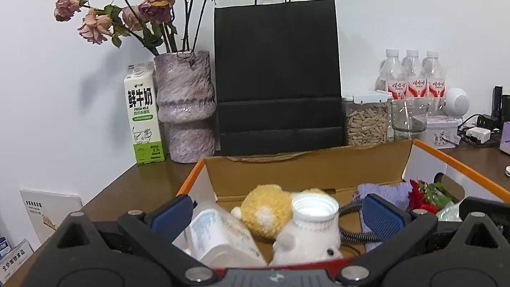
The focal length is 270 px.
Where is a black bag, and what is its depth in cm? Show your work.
Location: (278, 77)
Edges: (215, 63), (338, 54)
Size in the image = sqrt((338 - 215)**2 + (63 - 54)**2) = 123 px
Physical size ~ 25.1 cm
Distance = focal length * physical size / size in the image = 270 * 25.1 / 123 = 55.1 cm
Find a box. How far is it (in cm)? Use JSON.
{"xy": [308, 170], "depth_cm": 38.8}
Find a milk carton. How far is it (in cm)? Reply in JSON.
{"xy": [142, 113], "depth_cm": 55.7}
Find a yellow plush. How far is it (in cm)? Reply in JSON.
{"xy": [267, 208], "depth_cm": 26.4}
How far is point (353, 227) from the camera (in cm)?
29.9
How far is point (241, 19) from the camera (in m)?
0.511
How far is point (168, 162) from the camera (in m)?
0.580
